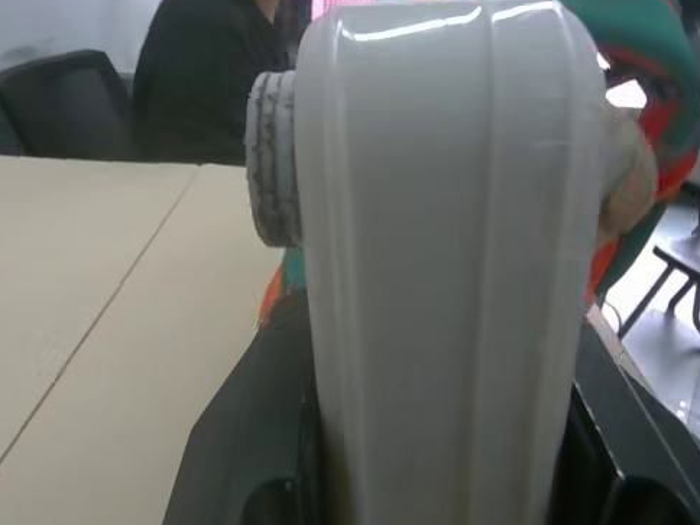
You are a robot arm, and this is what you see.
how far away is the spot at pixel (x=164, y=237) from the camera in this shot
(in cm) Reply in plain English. The depth is 59.7 centimetres.
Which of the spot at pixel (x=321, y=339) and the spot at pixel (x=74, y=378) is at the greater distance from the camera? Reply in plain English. The spot at pixel (x=74, y=378), it's more distant.
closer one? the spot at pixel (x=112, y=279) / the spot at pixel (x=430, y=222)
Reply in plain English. It's the spot at pixel (x=430, y=222).
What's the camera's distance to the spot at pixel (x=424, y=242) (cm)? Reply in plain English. 5.7 centimetres.
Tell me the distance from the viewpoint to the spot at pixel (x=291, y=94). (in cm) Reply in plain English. It's roughly 6.3 centimetres from the lens.
